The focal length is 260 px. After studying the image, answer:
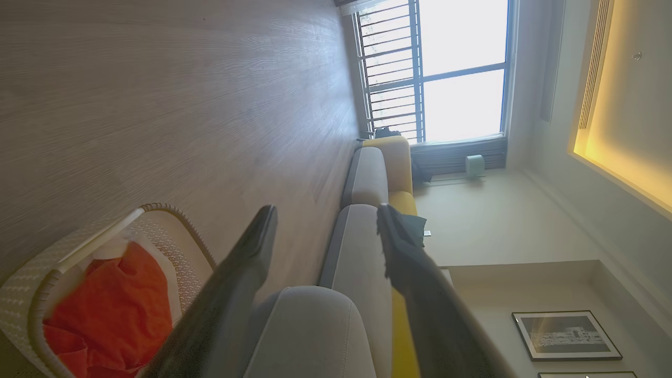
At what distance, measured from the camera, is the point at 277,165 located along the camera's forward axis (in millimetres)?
1084

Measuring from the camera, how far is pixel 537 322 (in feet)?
6.379

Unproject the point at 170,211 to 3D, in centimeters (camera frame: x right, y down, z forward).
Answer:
(-25.3, 4.6, 39.4)

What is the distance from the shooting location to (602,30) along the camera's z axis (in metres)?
2.084

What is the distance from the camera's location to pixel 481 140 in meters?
3.351

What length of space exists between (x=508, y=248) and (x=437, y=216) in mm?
742

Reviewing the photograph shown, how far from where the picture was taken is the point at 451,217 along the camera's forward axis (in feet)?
9.193

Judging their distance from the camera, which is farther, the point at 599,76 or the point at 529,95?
the point at 529,95

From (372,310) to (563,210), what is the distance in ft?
8.611

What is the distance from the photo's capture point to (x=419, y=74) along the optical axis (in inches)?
129.80

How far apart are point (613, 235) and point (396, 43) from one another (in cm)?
292.3

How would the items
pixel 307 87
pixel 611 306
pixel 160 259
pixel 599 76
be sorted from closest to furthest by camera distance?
pixel 160 259 < pixel 307 87 < pixel 611 306 < pixel 599 76

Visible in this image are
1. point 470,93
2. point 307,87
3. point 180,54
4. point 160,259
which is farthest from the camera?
point 470,93

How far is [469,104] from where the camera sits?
335.4cm

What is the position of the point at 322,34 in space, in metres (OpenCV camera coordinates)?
(-0.095, -1.155, 2.007)

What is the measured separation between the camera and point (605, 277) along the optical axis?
1967mm

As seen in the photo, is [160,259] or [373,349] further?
[373,349]

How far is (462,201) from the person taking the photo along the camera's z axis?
300.9 cm

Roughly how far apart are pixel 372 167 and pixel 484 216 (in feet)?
4.634

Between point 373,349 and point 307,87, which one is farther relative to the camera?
point 307,87

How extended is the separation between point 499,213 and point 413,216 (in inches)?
43.18

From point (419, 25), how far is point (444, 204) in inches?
85.19

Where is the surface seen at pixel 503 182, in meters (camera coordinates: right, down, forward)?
(2.117, 0.013, 3.189)
